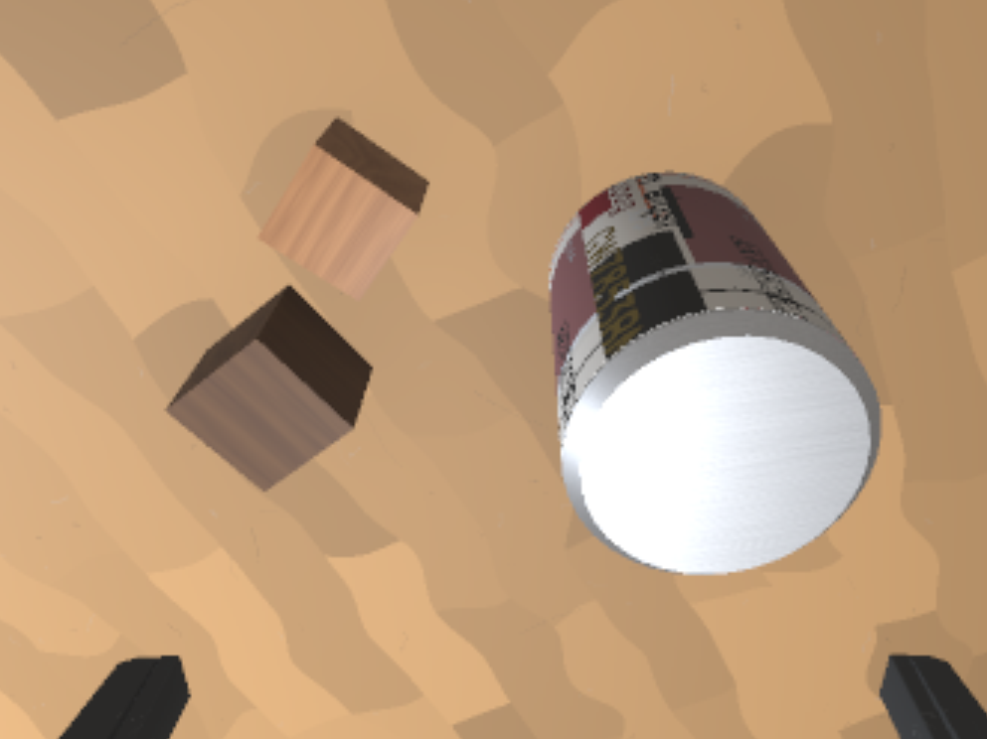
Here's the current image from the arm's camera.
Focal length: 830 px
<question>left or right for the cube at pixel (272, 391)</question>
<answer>left</answer>
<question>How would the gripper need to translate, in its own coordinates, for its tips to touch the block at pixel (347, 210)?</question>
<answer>54 mm left, 13 mm up and 162 mm forward</answer>
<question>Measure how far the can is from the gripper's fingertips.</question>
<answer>94 mm</answer>
